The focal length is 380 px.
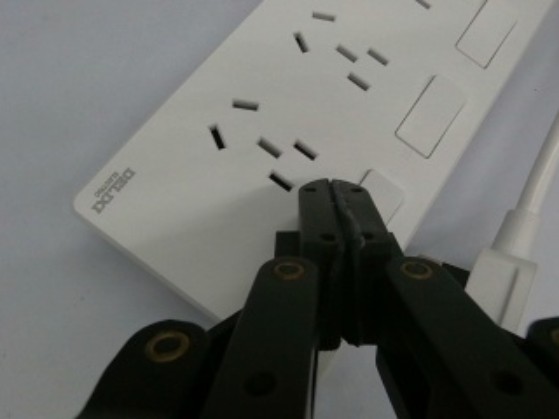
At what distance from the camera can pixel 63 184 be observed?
0.13m

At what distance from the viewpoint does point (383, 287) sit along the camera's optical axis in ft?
0.24

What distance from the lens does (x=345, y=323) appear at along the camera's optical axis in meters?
0.08

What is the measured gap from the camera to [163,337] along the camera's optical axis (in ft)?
0.20

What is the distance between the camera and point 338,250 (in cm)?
7.9

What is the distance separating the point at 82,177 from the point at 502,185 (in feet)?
0.52

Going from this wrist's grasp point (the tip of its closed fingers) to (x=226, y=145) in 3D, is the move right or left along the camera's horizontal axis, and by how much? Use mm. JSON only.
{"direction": "left", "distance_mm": 33}

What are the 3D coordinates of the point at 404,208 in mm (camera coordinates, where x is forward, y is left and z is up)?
(116, -39, 0)

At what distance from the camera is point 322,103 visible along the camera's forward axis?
0.12m

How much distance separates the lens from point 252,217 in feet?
0.36

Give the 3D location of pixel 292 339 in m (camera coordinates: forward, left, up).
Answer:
(0.057, -0.002, -0.020)

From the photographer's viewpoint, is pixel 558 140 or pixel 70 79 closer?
pixel 558 140

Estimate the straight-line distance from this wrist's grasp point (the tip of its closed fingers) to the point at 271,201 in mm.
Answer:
22

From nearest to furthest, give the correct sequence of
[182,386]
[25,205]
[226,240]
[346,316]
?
[182,386] < [346,316] < [226,240] < [25,205]

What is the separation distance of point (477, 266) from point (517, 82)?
0.10 m

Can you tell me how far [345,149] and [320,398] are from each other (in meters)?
0.08

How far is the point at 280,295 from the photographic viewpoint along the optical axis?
6.7 cm

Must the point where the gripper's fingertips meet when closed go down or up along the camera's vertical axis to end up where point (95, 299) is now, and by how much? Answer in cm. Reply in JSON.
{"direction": "down", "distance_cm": 2.1}

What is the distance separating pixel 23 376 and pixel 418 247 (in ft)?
0.44

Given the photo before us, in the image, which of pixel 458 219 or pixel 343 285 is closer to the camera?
pixel 343 285

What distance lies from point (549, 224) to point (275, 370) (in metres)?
0.15

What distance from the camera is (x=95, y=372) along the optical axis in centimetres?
12.0

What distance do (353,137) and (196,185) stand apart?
51 mm

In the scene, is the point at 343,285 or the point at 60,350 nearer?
the point at 343,285

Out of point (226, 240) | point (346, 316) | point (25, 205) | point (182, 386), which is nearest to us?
point (182, 386)

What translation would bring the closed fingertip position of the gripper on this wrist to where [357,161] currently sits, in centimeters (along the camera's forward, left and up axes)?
(0.6, -0.7, 2.3)

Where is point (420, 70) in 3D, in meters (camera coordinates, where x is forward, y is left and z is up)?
(0.128, -0.049, 0.048)
